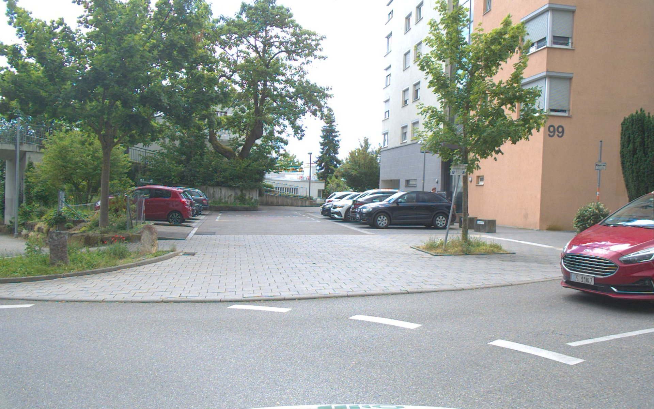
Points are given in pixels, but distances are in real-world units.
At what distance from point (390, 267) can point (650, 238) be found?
5347mm

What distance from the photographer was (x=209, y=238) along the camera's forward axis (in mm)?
18035

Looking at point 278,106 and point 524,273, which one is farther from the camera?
point 278,106

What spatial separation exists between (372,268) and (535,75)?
16.4 meters

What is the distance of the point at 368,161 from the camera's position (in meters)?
52.7

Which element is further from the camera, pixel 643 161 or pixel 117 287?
pixel 643 161

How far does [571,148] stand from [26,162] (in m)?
31.9

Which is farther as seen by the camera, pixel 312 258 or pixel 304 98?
pixel 304 98

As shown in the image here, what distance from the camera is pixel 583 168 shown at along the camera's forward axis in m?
23.7

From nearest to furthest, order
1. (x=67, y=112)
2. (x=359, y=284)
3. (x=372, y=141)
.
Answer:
1. (x=359, y=284)
2. (x=67, y=112)
3. (x=372, y=141)

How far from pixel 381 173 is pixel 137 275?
127 feet

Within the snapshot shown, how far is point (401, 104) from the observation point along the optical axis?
43645 millimetres

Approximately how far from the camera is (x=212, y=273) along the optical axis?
37.3 ft

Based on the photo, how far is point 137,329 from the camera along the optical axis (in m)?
6.93

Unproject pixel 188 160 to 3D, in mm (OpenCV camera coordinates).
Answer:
(-10981, -2945, 41979)

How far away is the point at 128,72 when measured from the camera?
49.4 feet

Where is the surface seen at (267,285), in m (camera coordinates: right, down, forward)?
(-1.15, 1.42, 9.74)

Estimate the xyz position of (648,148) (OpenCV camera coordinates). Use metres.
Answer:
(10.44, -1.66, 18.19)

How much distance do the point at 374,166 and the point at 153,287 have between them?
4373cm

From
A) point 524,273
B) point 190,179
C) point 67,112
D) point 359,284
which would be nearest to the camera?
point 359,284

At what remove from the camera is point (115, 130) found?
18.8 meters

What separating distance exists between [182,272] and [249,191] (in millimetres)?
28242

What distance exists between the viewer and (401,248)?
49.4 ft
